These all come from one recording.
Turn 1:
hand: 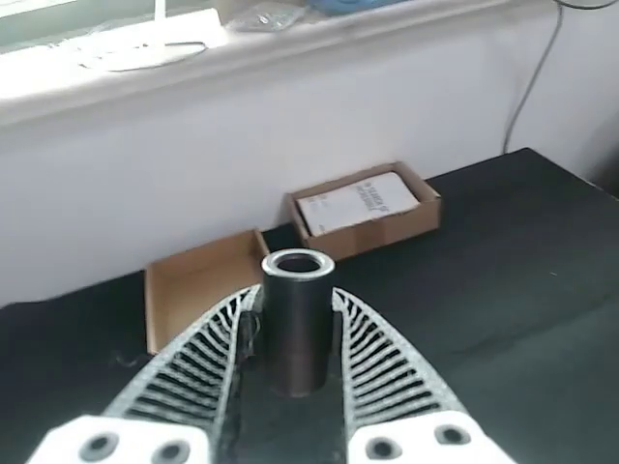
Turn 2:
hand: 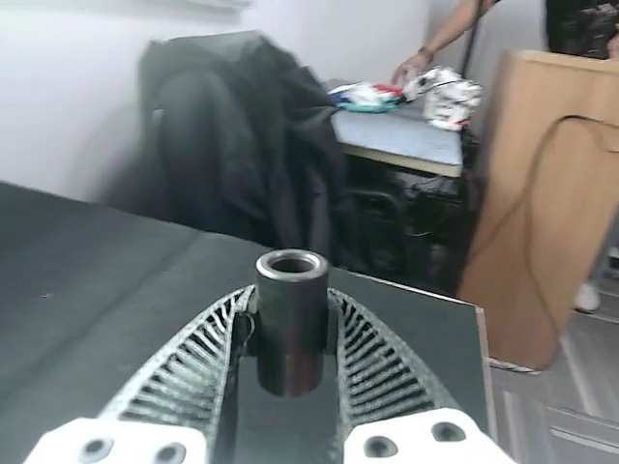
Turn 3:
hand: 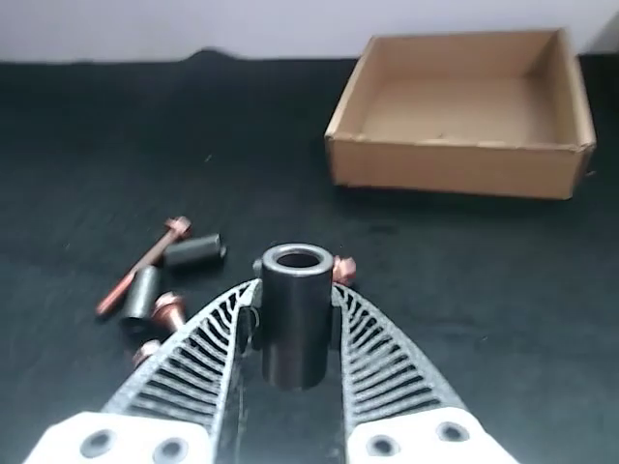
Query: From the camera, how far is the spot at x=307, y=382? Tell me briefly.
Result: Close to 0.122 m.
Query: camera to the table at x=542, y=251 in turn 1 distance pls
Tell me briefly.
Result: 0.499 m from the camera.
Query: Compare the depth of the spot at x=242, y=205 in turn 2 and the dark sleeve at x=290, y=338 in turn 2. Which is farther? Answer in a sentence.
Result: The spot at x=242, y=205 in turn 2 is the farther one.
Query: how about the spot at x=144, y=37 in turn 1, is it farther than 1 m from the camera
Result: No
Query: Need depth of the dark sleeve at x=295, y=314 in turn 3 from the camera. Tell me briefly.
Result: Maybe 0.116 m.
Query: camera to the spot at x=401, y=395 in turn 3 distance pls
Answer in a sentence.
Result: It's about 0.086 m away.
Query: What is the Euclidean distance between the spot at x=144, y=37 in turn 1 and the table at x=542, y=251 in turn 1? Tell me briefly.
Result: approx 0.515 m
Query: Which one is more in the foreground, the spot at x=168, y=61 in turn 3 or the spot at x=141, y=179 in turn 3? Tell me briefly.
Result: Should be the spot at x=141, y=179 in turn 3.
